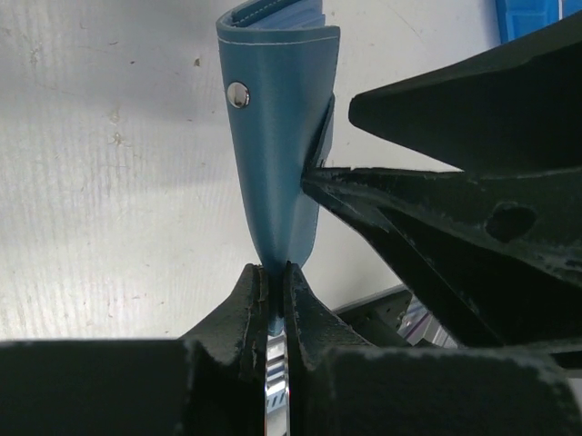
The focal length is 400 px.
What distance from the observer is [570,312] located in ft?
0.272

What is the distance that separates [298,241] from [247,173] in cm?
3.3

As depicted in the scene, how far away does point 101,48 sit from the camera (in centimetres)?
18.8

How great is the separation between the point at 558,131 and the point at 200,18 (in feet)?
0.583

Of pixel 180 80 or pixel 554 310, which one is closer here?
pixel 554 310

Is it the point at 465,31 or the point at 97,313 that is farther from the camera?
the point at 465,31

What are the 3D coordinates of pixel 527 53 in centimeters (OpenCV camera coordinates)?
(5.9, -4.1, 10.1)

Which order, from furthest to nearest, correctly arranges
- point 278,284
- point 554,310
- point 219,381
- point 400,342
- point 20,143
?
point 400,342 → point 20,143 → point 278,284 → point 554,310 → point 219,381

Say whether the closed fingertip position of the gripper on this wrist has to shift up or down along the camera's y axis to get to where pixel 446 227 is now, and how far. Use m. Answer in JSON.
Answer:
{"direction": "up", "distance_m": 0.021}

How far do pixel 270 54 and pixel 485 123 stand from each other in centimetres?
6.8

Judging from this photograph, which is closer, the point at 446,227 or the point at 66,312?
the point at 446,227

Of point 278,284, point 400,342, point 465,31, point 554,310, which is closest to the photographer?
point 554,310

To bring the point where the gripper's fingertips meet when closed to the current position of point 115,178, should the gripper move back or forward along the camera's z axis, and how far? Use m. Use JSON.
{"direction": "forward", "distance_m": 0.071}

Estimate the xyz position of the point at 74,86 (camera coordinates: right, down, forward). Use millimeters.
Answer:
(-104, -63, 187)

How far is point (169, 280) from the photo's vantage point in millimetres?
274

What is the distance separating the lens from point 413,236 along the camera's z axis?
0.380ft

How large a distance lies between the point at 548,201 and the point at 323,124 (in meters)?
0.073

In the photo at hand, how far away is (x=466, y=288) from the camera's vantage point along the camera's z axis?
0.366ft

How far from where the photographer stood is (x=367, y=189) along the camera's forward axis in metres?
0.113

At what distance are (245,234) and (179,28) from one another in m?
0.148

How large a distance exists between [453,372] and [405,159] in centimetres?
37.4

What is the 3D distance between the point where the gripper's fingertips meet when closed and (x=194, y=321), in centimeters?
18.3

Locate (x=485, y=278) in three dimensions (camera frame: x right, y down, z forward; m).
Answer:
(0.052, 0.016, 0.107)

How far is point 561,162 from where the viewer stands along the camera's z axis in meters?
0.116

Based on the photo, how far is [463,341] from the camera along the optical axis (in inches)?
4.71

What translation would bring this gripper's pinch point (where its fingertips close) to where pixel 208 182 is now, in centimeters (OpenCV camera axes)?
(-4.8, -4.6, 11.1)

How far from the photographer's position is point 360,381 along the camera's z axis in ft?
0.103
